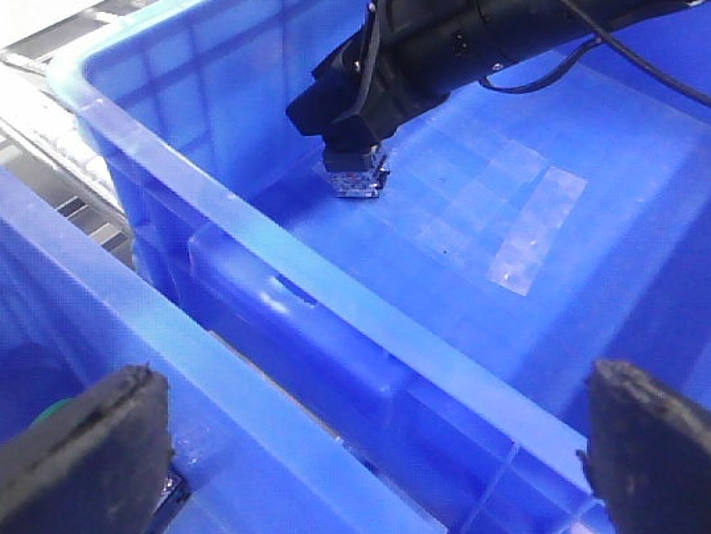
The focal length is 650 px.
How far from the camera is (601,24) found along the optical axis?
0.29m

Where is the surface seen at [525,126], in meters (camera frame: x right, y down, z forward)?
(0.140, -0.116, 0.532)

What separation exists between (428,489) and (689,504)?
222 mm

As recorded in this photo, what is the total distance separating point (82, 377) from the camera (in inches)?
13.79

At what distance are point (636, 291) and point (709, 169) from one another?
0.484 ft

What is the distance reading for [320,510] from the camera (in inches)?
7.68

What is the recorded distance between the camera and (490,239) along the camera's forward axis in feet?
1.51

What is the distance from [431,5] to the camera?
32.2 centimetres

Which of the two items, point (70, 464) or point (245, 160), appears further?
point (245, 160)

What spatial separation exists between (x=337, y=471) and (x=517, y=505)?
0.09 metres

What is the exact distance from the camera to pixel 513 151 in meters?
0.51

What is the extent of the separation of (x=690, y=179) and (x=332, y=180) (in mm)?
281

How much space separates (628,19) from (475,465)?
20.7 cm

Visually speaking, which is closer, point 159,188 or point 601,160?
point 159,188

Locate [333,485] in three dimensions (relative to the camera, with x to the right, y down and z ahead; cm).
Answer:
(-0.6, 6.3, 18.8)

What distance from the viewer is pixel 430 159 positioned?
50.3 cm

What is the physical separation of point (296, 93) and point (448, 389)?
280 mm

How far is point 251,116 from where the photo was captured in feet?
1.32

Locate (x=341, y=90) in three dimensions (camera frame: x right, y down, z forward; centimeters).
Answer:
(-0.8, -9.7, 35.6)

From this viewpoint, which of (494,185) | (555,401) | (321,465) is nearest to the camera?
(321,465)

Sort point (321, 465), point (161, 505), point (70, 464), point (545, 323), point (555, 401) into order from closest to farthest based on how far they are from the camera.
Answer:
point (70, 464) < point (321, 465) < point (161, 505) < point (555, 401) < point (545, 323)

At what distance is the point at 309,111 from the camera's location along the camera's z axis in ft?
1.27

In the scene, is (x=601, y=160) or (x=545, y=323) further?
(x=601, y=160)
